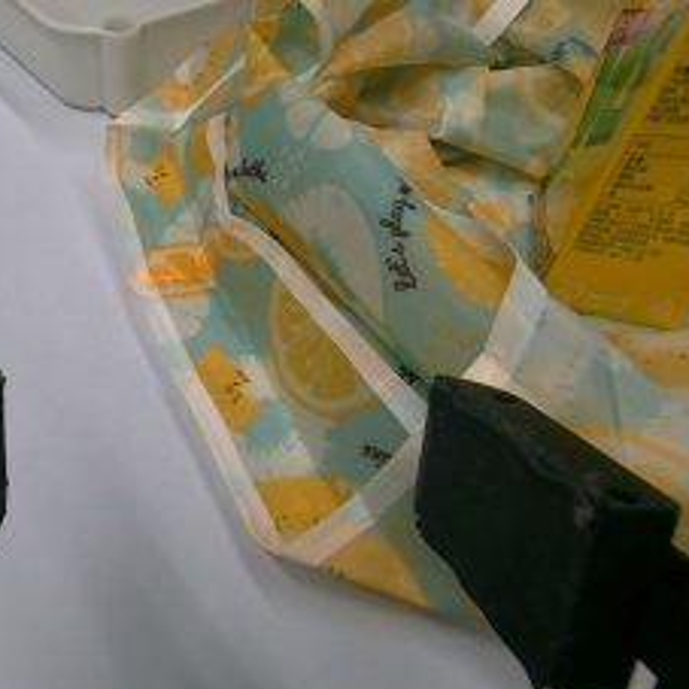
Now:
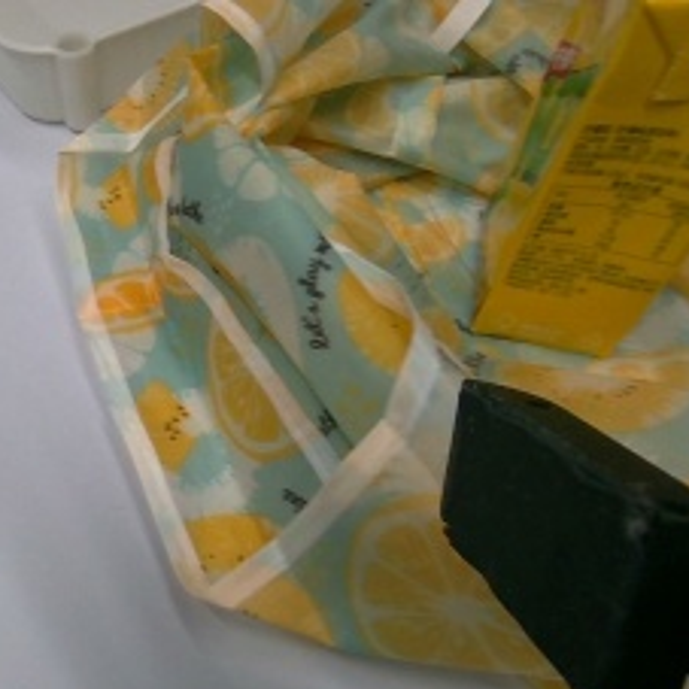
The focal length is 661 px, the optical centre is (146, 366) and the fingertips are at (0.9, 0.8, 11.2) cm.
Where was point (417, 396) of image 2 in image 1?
[523, 325]
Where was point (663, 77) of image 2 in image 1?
out of view
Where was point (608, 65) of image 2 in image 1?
out of view
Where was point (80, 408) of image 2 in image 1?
[133, 372]
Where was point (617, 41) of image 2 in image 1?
out of view
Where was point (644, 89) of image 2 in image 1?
out of view
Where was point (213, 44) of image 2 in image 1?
[270, 15]
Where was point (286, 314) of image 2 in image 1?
[366, 259]
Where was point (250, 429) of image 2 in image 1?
[319, 388]
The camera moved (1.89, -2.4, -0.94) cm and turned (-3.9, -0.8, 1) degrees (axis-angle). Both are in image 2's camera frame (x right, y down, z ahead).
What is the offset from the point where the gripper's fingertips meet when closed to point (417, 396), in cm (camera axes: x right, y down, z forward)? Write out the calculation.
Same point in image 1: (523, 325)
Lens distortion: small
Corrected for the turn = (523, 325) rotated by (3.9, 0.8, -1) degrees = (537, 272)
Shift in y = 272 - 396 = -124 px
Pixels from centre = 272 - 366 = -94 px
Depth = (focal length × move down - pixels from centre × move ahead) / shift = (661 × (-2.4) - (-94) × (-0.94)) / (-124) = (-1586.4 - 88.36) / (-124) = -1674.76 / (-124) = 13.5 cm
Right of the camera = (x - centre x) × depth / focal length = (417 - 146) × 13.5 / 661 = 5.5 cm
Down from the camera = (y - centre y) × depth / focal length = (396 - 366) × 13.5 / 661 = 0.6 cm
From the fingertips = (right, down, depth) - fingertips = (5.5, 0.6, 13.5) - (0.9, 0.8, 11.2) = (4.6, -0.2, 2.3) cm
Between the fingers? no
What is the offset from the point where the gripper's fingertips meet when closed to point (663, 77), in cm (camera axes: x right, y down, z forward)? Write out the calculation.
Same point in image 1: out of view, so can't triangulate
Estimated depth ≈ 13.9 cm
Right of the camera ≈ 11.0 cm
Down from the camera ≈ -6.2 cm
From the fingertips = (right, down, depth) - fingertips = (11.0, -6.2, 13.9) - (0.9, 0.8, 11.2) = (10.1, -7.0, 2.7) cm
Between the fingers? no
